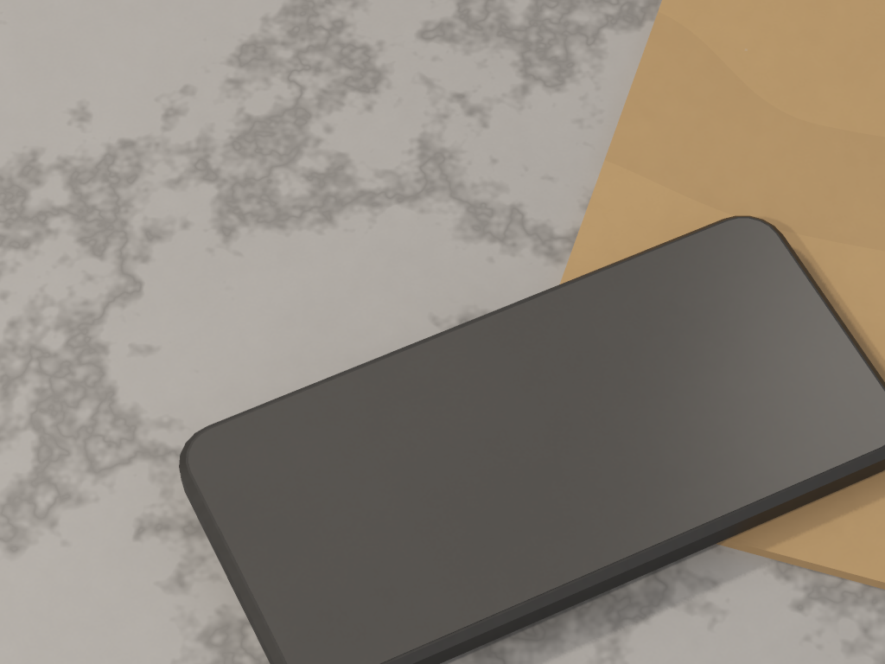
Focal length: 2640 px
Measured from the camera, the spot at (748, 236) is 0.57 m away.
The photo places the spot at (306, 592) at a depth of 0.52 m.
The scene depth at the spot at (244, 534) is 0.53 m.
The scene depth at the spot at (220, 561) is 0.53 m.
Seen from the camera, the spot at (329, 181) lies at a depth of 0.59 m.
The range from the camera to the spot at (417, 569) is 0.52 m.
